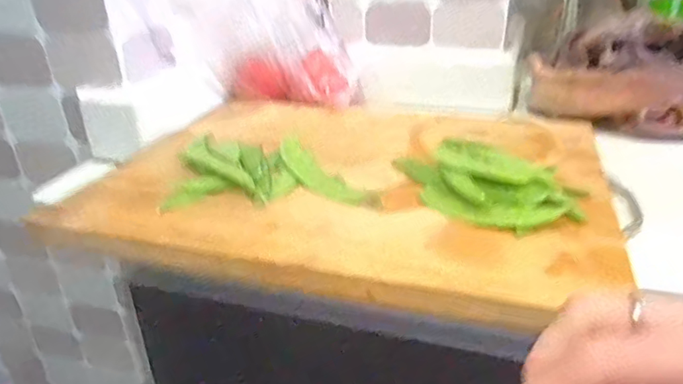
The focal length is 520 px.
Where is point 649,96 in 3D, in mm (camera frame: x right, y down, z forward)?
(269, -83, 453)

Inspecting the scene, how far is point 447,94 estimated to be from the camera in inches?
22.29

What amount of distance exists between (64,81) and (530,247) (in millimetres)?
410

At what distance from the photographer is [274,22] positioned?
1.631ft

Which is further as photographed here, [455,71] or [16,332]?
[16,332]

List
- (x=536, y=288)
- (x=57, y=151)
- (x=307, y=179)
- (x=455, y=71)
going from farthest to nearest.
(x=455, y=71) > (x=57, y=151) > (x=307, y=179) > (x=536, y=288)

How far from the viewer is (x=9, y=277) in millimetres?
599

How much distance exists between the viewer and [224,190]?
1.177 ft

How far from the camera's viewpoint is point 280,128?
0.467 m

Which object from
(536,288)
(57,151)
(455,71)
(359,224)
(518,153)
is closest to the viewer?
(536,288)

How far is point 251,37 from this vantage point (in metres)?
0.504

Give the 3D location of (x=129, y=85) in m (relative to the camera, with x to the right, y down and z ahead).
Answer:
(-0.182, -0.092, 0.444)

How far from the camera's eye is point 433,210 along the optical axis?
0.331 m

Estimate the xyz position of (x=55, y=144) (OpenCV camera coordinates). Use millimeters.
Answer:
(-271, -45, 492)

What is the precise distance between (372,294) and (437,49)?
0.359 metres

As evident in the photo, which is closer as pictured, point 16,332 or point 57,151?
point 57,151

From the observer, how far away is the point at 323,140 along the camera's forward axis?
44.1cm

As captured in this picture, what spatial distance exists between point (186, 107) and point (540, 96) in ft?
1.173

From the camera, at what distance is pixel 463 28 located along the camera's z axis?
0.541 m

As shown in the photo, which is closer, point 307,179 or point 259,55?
point 307,179

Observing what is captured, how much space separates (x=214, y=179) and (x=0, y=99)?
26.8 centimetres

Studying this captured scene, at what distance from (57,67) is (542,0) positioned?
1.977 ft

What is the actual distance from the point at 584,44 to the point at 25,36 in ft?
1.665
